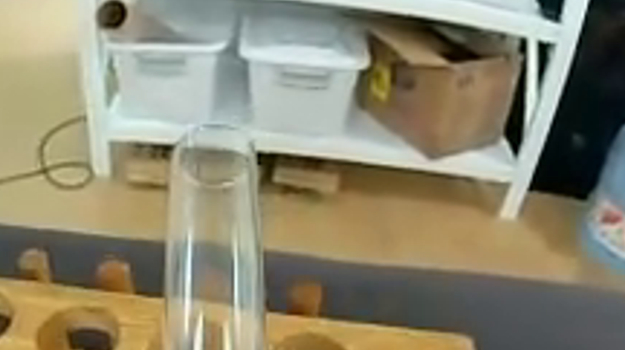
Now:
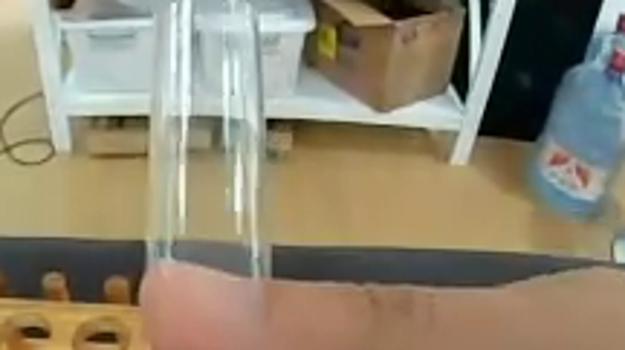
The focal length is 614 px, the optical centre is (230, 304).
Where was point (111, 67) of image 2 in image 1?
[157, 94]
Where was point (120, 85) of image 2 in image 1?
[165, 112]
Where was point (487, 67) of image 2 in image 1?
[542, 119]
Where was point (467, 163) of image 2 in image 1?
[516, 217]
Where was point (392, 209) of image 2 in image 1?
[437, 261]
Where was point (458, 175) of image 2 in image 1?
[507, 228]
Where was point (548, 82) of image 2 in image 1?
[602, 139]
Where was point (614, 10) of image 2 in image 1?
out of view
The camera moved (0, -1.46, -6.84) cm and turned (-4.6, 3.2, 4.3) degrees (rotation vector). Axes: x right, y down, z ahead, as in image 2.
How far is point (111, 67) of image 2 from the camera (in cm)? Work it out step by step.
Same point in image 1: (157, 94)
Lens distortion: too large to triangulate
Estimated depth ≈ 148.0 cm
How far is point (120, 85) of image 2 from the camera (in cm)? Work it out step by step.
Same point in image 1: (165, 112)
Lens distortion: too large to triangulate
Estimated depth ≈ 152.9 cm
